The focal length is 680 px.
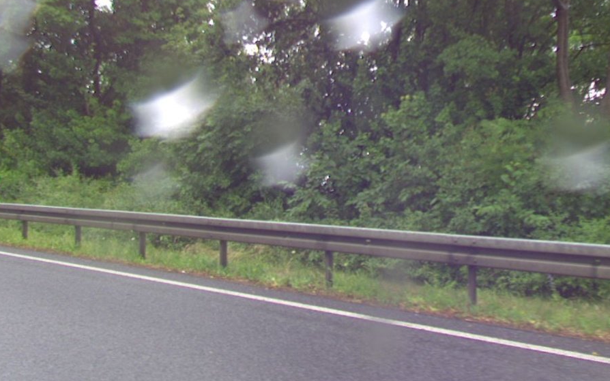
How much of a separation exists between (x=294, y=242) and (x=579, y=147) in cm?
413

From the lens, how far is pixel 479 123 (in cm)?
1079

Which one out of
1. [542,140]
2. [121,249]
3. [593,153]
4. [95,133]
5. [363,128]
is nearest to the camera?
[593,153]

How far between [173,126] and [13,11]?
583cm

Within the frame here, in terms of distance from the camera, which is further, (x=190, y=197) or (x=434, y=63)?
(x=190, y=197)

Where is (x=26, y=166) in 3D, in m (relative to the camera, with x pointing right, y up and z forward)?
(-8.38, 0.71, 20.93)

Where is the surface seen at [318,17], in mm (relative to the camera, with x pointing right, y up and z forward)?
(303, 3640, 14500)

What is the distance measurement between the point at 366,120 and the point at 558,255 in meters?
6.57

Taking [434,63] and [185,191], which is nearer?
[434,63]

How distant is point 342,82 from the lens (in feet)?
43.8

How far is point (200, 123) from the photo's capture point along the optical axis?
14149 millimetres

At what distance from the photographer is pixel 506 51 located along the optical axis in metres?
10.4

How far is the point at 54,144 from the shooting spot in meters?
21.7

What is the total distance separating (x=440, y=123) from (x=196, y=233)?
13.8ft

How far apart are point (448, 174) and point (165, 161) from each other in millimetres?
9795

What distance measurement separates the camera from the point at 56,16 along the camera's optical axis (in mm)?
17357

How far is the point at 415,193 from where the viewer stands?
9.97m

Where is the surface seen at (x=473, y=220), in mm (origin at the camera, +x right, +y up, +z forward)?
(2141, -363, 8561)

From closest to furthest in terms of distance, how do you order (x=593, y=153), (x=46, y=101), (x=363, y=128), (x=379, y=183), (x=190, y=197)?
1. (x=593, y=153)
2. (x=379, y=183)
3. (x=363, y=128)
4. (x=190, y=197)
5. (x=46, y=101)

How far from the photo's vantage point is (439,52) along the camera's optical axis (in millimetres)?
12131

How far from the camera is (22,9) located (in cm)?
1867

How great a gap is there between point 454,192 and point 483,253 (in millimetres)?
2388

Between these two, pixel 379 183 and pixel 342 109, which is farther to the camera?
pixel 342 109
